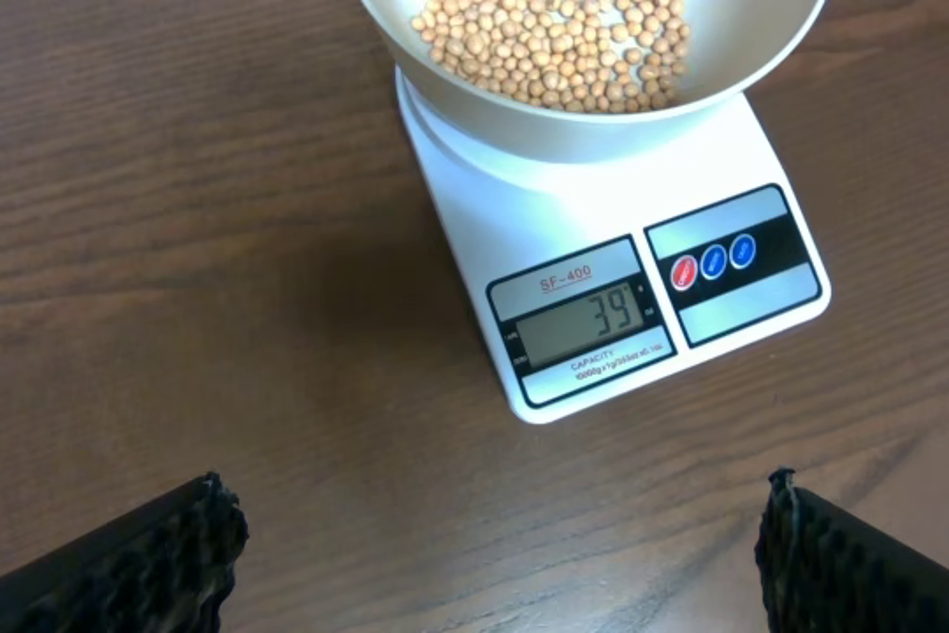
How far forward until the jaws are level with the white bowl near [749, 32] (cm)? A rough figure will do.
17
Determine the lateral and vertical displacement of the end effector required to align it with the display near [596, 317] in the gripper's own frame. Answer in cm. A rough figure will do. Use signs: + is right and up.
(+4, -3)
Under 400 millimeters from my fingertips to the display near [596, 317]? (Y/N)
Y
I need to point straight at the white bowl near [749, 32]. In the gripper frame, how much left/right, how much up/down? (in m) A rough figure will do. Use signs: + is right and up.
(+0.09, +0.07)
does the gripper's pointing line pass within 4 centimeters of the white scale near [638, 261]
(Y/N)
N
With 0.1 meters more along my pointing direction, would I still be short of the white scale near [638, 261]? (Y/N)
Y
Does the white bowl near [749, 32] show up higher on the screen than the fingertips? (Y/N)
Y
